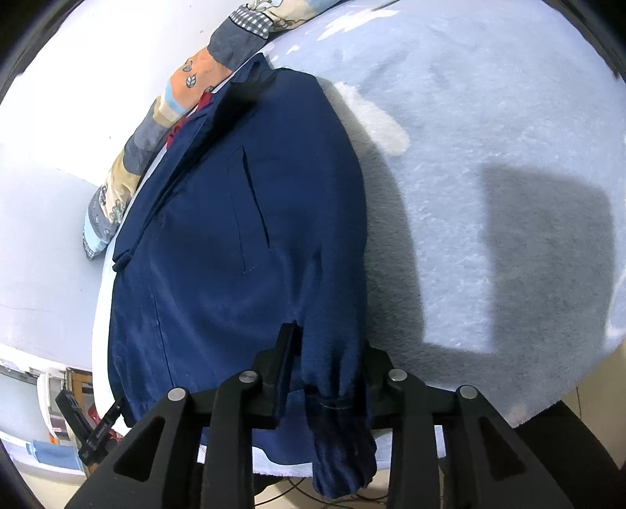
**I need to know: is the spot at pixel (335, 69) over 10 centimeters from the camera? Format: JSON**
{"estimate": true}

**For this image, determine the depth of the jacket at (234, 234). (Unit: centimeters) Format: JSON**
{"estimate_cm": 16.8}

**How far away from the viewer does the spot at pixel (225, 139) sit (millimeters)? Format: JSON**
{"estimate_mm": 239}

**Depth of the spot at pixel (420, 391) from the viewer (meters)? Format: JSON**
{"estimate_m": 0.064}

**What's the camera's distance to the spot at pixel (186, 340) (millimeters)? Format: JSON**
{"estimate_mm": 183}

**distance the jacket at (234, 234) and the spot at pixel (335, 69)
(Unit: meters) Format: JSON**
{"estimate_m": 0.183}

